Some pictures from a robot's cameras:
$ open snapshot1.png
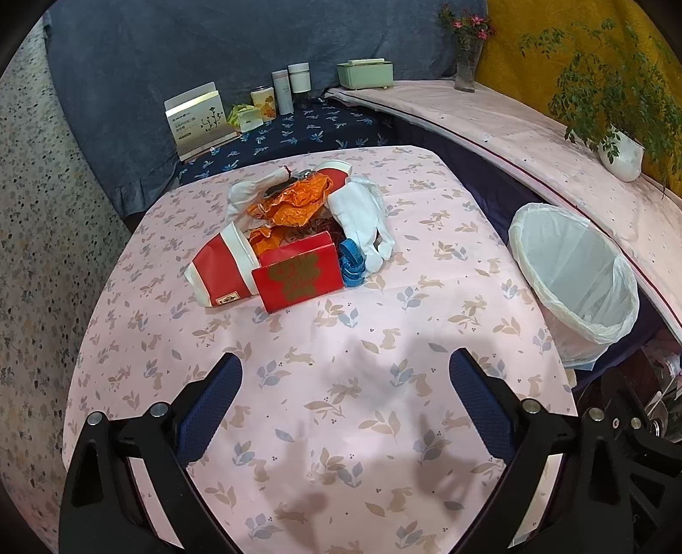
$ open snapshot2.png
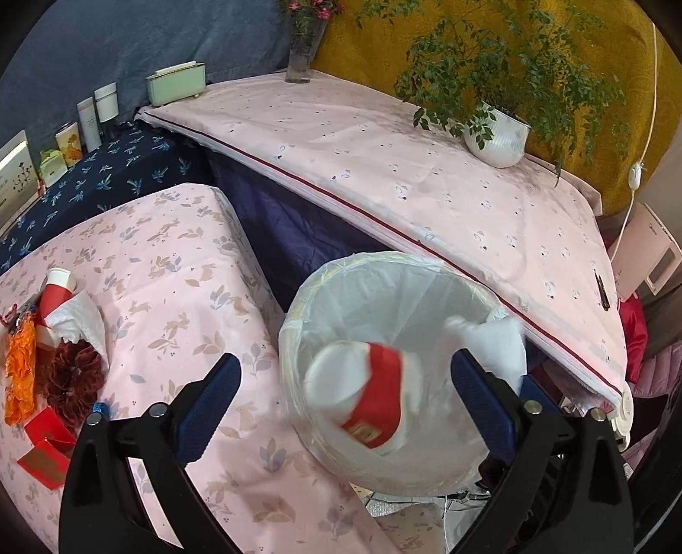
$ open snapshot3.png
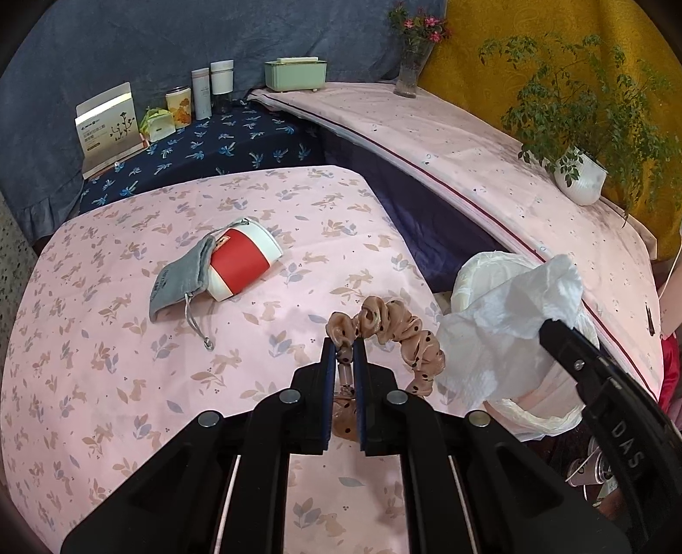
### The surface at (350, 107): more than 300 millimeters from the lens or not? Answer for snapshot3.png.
yes

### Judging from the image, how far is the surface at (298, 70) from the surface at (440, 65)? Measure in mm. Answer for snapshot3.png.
628 millimeters

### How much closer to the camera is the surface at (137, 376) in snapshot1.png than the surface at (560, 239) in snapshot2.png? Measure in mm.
140 millimeters

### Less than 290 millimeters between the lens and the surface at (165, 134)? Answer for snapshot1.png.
no

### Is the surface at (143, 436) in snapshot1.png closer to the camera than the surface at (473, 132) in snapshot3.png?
yes

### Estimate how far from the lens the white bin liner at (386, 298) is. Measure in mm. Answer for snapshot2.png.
350 millimeters

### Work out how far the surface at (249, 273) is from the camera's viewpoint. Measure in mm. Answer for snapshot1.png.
286 millimeters

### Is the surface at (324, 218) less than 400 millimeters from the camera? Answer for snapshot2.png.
no

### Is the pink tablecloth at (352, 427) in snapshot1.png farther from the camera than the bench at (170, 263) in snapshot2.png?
no

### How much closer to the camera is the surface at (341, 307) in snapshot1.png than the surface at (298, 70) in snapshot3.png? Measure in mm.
374 millimeters

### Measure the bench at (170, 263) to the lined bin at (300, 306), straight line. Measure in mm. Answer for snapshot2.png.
167 millimeters

